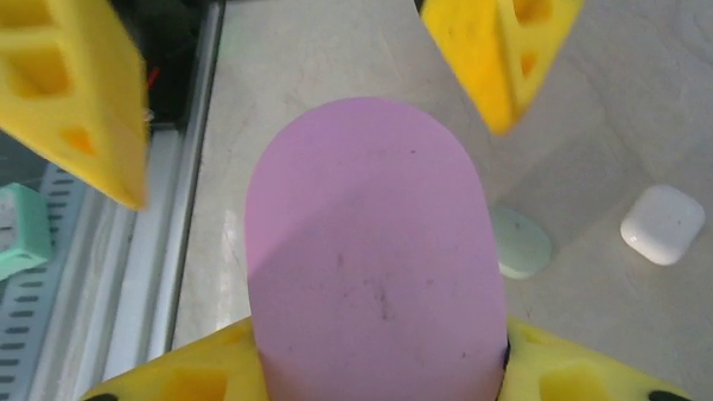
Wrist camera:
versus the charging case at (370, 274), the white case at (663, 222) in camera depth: farther
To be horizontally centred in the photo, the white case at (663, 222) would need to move left.
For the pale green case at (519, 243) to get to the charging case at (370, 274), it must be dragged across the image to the left.
